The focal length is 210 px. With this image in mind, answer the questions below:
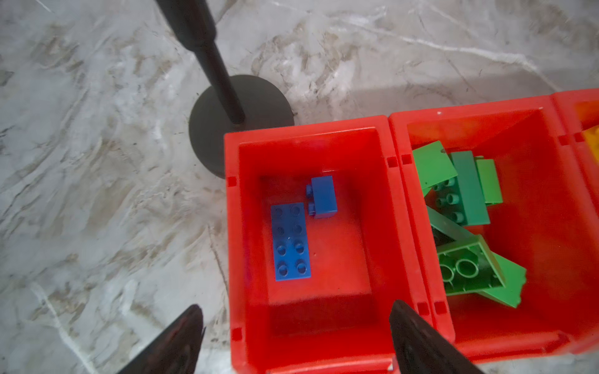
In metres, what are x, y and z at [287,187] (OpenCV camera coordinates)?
(-0.008, -0.010, 0.222)

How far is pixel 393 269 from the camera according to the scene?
0.483 feet

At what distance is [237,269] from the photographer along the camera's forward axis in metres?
0.13

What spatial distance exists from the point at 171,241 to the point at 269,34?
0.844ft

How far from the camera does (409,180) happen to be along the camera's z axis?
0.462 ft

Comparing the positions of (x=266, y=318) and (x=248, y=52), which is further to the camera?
(x=248, y=52)

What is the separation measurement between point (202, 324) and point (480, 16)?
418 mm

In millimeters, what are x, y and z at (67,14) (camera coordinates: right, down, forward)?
(-298, -225, 276)

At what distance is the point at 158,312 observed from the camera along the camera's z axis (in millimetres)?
201

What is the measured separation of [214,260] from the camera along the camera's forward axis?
21.0 cm

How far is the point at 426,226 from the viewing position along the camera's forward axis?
0.441 ft

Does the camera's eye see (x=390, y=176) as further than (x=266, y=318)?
No

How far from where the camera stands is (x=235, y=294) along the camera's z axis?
0.13 meters

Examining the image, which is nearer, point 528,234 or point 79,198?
point 528,234

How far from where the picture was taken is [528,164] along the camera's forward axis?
0.17 meters

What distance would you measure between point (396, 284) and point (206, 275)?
17.0 centimetres

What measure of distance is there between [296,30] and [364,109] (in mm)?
132
